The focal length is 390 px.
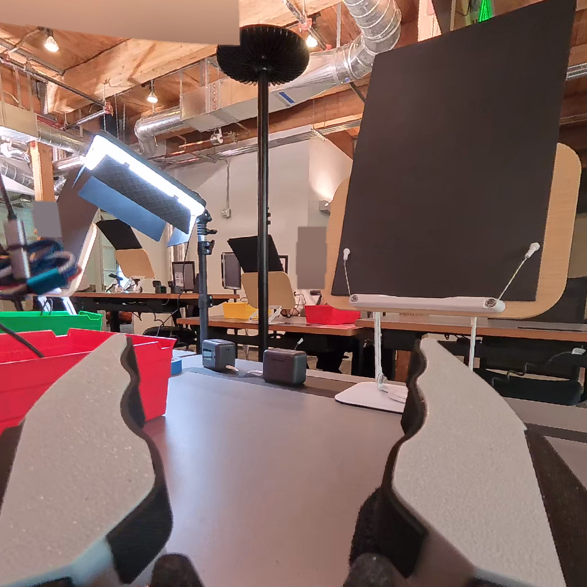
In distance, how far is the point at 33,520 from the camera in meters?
0.06

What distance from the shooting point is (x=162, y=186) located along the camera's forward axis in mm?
940

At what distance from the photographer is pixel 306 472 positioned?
34.3 cm

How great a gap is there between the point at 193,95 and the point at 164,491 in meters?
4.75

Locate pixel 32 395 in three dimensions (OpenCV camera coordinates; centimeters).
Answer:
(-23.4, 9.2, 32.3)

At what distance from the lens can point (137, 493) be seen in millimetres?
64

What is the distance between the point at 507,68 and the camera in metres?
0.63

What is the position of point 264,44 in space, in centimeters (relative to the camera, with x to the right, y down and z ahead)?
(-13.1, -99.4, 178.4)

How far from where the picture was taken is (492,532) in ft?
0.20

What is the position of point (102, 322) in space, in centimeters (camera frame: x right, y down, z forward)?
(-45.4, 7.4, 88.9)

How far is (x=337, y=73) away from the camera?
354.8cm

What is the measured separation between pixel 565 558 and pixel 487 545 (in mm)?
12

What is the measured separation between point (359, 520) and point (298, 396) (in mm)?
350

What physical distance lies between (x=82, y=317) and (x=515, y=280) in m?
0.83

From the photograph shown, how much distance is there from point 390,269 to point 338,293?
9.1 centimetres

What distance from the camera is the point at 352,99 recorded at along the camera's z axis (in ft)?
16.98

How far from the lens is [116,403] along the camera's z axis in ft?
0.28
